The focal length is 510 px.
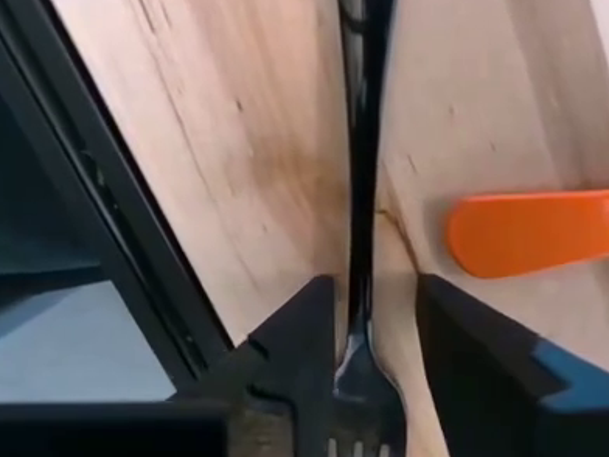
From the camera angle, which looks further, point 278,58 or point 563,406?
point 278,58

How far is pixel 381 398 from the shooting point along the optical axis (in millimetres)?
121

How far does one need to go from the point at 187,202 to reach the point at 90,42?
0.038 m

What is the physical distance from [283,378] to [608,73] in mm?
75

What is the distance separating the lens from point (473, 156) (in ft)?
0.312

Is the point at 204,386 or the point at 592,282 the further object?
the point at 592,282

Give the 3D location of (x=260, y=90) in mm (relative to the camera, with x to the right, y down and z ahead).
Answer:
(-9, -27, 100)

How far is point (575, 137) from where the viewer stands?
3.51 inches

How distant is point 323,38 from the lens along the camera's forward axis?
0.308 feet

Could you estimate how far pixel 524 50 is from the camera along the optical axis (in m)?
0.086

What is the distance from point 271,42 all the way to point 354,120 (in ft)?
0.072

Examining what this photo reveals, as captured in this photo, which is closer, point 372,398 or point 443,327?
point 443,327

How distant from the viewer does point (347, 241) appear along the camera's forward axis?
108 mm

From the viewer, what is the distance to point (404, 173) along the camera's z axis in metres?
0.100

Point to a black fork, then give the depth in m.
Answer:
(359, 162), 0.101 m

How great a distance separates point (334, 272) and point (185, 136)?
4.4 centimetres

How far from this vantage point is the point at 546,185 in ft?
0.308

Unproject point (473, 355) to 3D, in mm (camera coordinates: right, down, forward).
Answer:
(26, 19, 77)
